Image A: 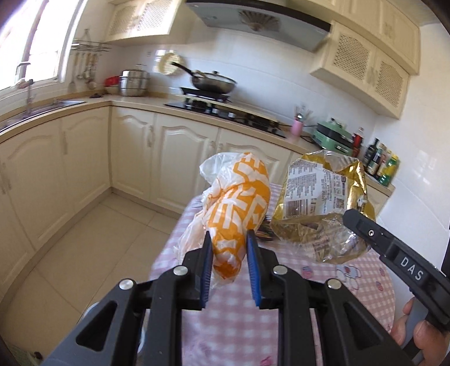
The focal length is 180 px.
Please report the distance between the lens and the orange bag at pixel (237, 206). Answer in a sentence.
That's 13cm.
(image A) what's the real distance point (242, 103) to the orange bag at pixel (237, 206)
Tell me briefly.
Best guess: 144cm.
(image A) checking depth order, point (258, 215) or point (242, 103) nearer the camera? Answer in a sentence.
Point (258, 215) is closer to the camera.
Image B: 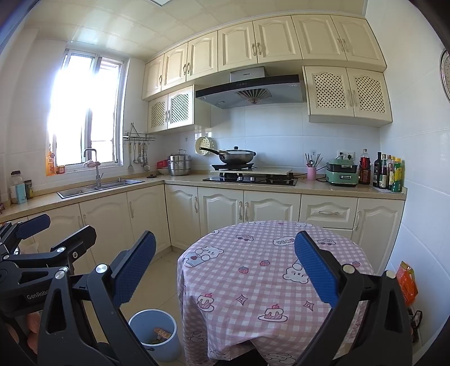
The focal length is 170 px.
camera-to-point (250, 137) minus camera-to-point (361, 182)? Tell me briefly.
Around 65cm, I think.
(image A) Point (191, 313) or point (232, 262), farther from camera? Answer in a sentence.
Point (191, 313) is more distant.
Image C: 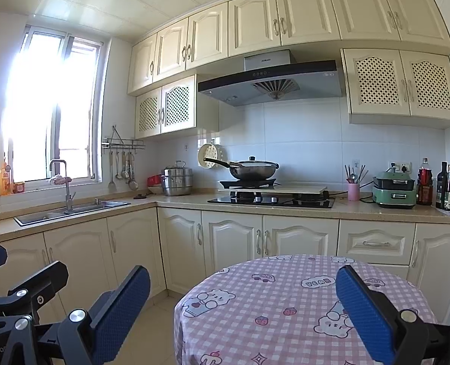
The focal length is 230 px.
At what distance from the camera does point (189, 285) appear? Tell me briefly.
Roughly 158cm from the viewpoint.
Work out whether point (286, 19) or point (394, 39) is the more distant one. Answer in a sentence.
Point (286, 19) sits farther back.
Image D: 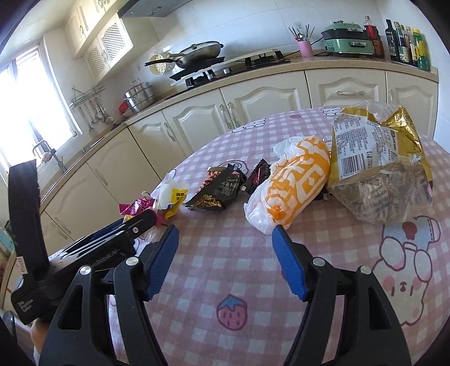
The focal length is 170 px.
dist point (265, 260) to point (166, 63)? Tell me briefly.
About 163cm apart.
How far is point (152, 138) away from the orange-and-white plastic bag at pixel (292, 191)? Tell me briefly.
About 123cm, straight-line.
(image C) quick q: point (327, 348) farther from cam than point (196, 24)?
Nope.
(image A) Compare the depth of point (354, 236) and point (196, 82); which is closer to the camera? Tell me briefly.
Looks like point (354, 236).
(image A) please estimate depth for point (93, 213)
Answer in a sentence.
The camera is 111cm from point (93, 213).
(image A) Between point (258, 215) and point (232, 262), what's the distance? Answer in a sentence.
It comes to 5cm.
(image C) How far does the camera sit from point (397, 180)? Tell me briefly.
Approximately 96cm.
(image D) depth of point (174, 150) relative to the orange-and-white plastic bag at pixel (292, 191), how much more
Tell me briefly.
Something like 104cm.
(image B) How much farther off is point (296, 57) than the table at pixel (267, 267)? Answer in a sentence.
Point (296, 57) sits 61cm further back.
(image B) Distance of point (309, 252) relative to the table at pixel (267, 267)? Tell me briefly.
Straight line: 39cm.
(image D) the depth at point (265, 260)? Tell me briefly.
Close to 14cm.
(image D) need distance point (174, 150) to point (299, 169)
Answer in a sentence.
The distance is about 113cm.
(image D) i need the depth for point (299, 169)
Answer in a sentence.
I'd estimate 14cm.
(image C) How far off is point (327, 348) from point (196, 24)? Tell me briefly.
roughly 210cm
